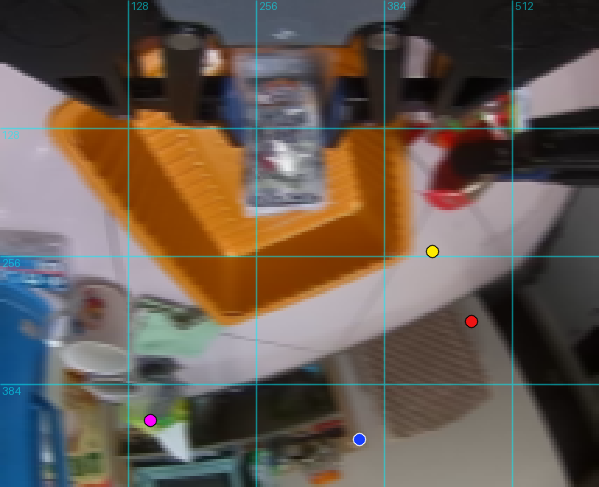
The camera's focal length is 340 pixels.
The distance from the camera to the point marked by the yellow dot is 19.1 in.
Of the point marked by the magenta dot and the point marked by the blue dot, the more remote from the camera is the point marked by the blue dot.
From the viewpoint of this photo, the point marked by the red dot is 55.2 in away.
